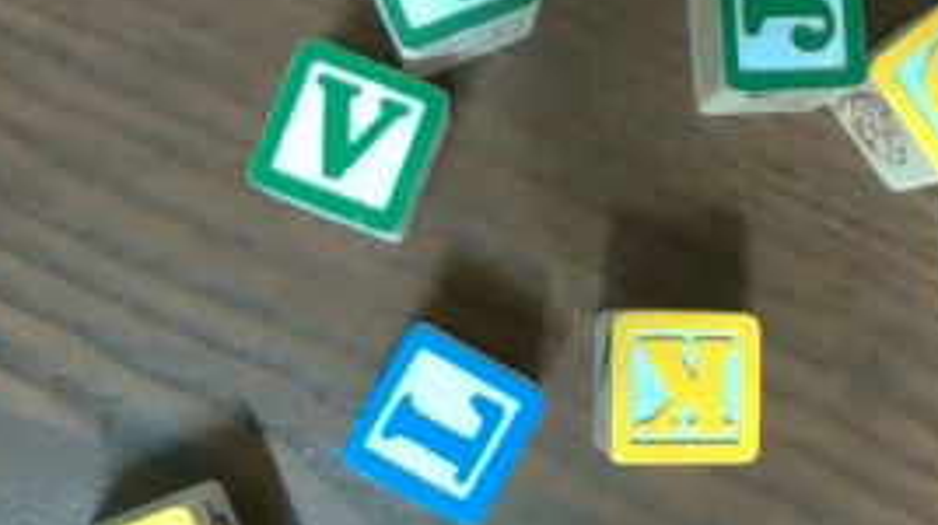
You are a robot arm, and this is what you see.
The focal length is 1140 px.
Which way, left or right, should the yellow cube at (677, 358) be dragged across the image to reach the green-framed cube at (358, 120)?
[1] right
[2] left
2
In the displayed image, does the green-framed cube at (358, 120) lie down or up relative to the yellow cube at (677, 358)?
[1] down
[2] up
2
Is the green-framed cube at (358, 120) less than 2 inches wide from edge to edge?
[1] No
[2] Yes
2
